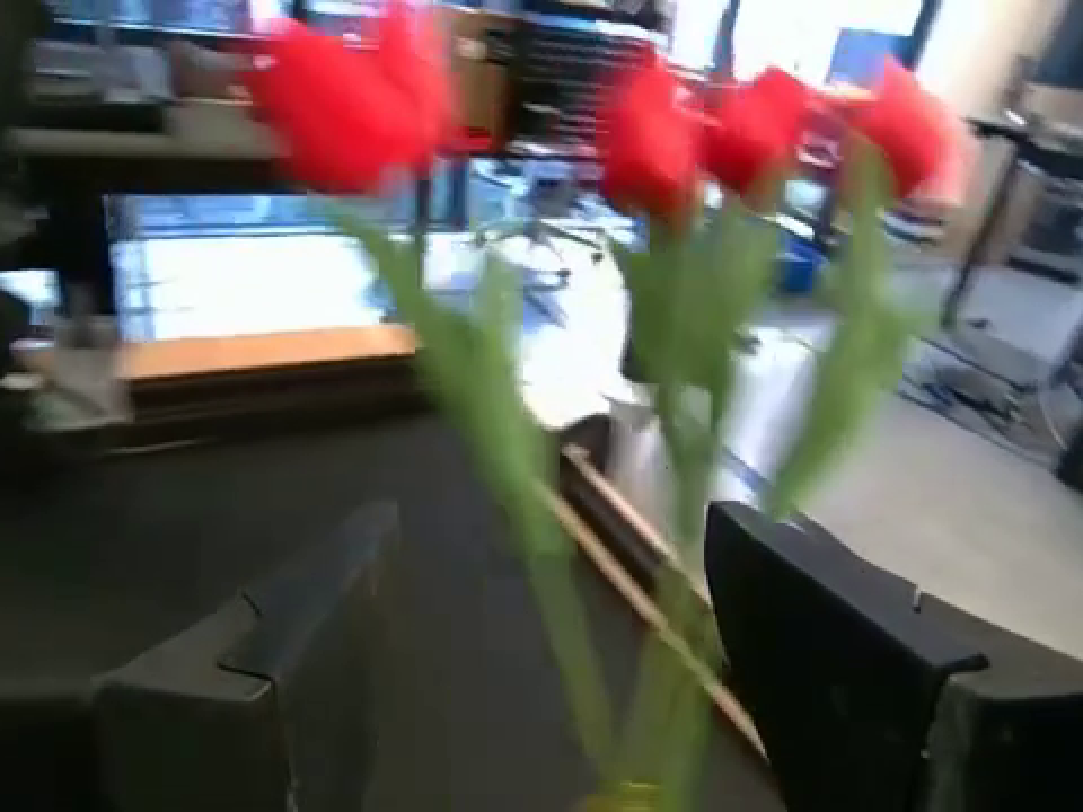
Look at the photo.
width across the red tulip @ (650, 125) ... 2.6 centimetres
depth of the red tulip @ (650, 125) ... 19.0 centimetres
